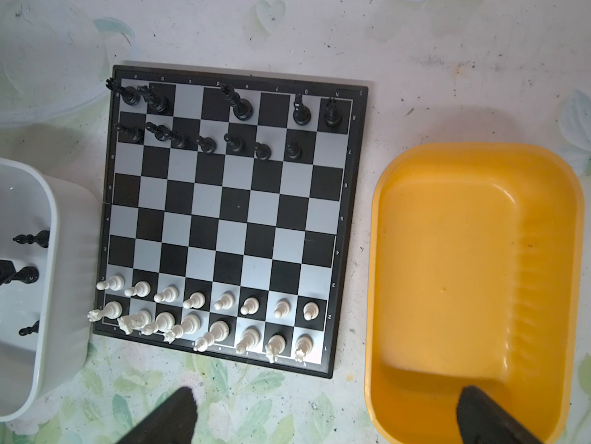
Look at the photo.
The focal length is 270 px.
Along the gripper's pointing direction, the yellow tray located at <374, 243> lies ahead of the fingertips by 142mm.
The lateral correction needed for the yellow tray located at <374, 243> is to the right.
